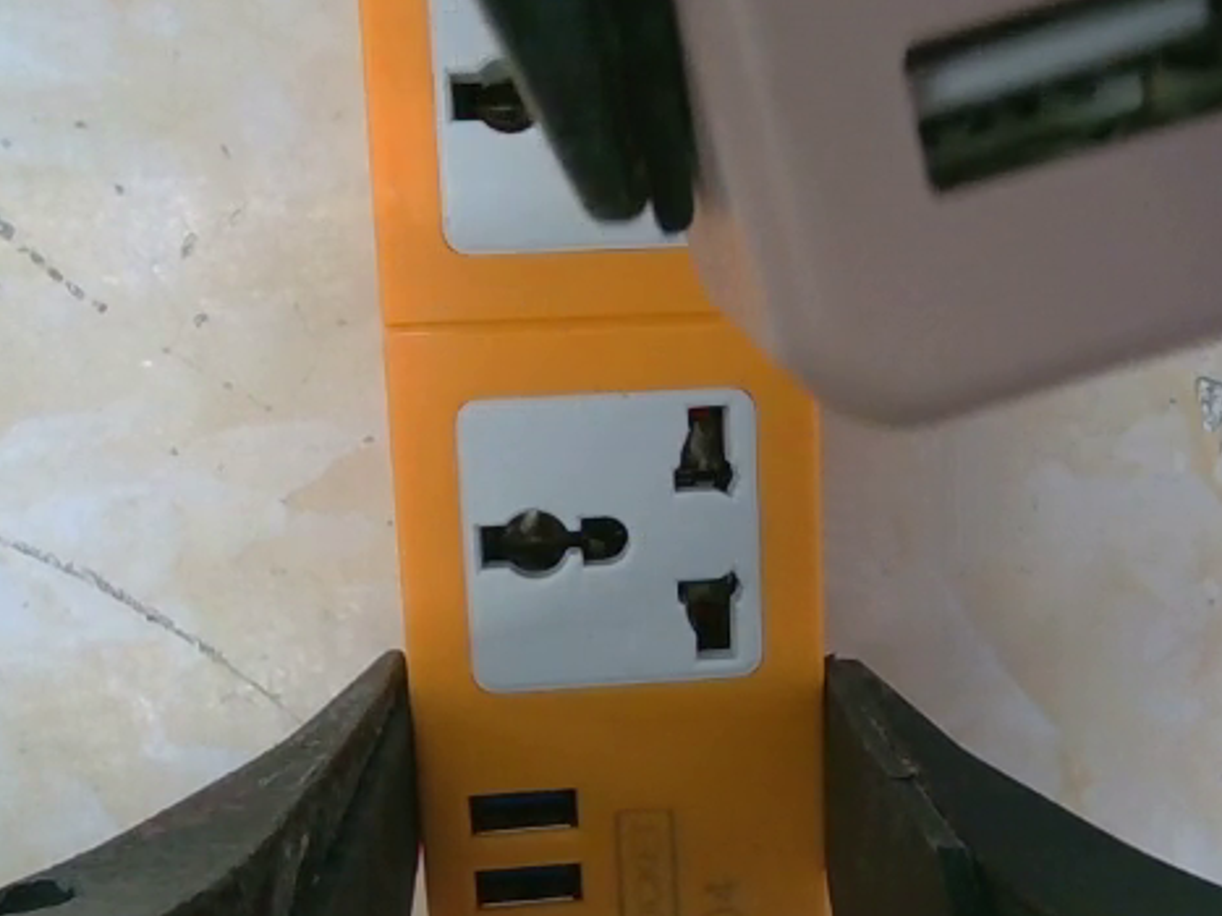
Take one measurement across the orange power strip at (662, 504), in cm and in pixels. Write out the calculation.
True size ≈ 4.7 cm
Edges: (399, 523), (817, 494)
Size in the image = sqrt((817 - 399)^2 + (523 - 494)^2) = 419 px
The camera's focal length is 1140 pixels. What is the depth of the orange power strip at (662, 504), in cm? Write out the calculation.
Depth = focal length * true size / size in the image = 1140 * 4.7 / 419 = 12.8 cm
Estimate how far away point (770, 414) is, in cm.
12.8
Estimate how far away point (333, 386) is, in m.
0.154
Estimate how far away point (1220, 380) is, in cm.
16.5
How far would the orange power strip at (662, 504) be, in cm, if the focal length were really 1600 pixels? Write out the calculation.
Depth = focal length * true size / size in the image = 1600 * 4.7 / 419 = 17.9 cm
